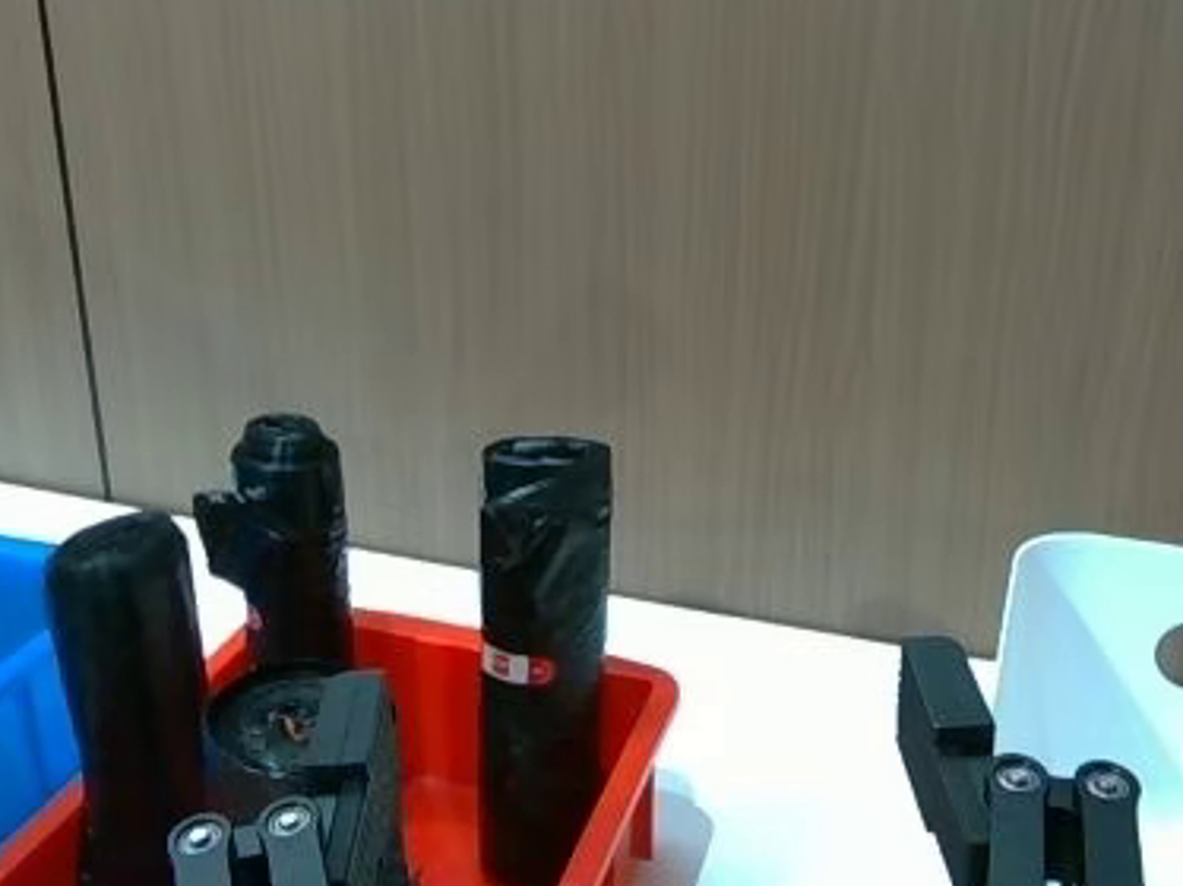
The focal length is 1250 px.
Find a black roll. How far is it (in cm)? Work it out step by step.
Location: (542, 482)
Edge pixels: (485, 666), (599, 666)
Apparent span = 599 - 485 = 114 px
True span ≈ 4.0 cm
Distance = focal length × true span / apparent span = 1250 × 4.0 / 114 = 43.9 cm
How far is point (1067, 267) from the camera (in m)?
0.54
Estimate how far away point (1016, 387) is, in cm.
56.2
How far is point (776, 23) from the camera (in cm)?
54.4
